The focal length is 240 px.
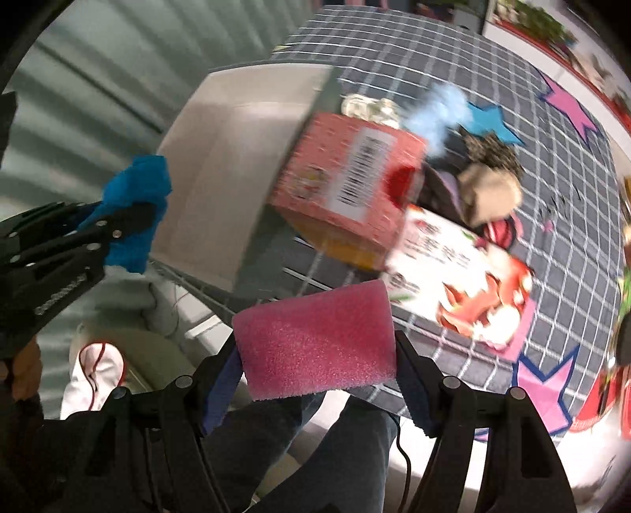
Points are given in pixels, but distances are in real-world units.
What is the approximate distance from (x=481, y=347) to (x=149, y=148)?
1034 millimetres

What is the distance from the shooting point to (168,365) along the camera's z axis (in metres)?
0.730

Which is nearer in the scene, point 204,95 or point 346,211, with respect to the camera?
point 346,211

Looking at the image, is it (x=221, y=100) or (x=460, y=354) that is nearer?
(x=460, y=354)

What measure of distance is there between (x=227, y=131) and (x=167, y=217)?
16.9 centimetres

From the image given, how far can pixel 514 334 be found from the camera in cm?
17.2

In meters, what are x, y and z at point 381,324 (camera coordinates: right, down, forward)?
(0.027, 0.023, 0.098)

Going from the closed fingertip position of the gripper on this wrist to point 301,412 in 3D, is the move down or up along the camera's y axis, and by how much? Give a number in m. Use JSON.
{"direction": "down", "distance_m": 0.263}

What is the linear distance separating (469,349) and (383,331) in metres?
0.207

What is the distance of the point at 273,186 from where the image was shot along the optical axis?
0.194 metres

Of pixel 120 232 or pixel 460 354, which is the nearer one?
pixel 120 232

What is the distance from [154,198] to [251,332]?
119 millimetres

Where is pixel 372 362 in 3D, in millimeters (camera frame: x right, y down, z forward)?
(23, 40, 97)

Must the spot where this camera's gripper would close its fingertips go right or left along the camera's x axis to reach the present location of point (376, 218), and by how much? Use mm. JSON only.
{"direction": "right", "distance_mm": 30}

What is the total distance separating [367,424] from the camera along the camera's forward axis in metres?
0.359

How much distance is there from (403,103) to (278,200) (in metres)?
0.293

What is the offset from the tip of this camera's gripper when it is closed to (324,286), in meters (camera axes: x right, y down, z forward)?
(0.007, -0.017, 0.144)

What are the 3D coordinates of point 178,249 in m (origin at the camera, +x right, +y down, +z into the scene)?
(-0.208, -0.030, 0.320)

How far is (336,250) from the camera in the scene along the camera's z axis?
0.213 meters

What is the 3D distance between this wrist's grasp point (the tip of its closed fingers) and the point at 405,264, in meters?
0.110

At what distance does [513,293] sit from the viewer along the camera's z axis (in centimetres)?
17.3

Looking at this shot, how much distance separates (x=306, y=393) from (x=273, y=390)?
1.5 cm

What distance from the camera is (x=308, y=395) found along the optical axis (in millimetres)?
547

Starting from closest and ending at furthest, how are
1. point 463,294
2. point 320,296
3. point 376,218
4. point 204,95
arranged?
point 320,296 → point 376,218 → point 463,294 → point 204,95

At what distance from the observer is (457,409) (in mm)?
56

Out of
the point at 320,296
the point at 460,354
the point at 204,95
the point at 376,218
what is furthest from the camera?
the point at 204,95

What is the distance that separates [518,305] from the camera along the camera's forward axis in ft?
0.560
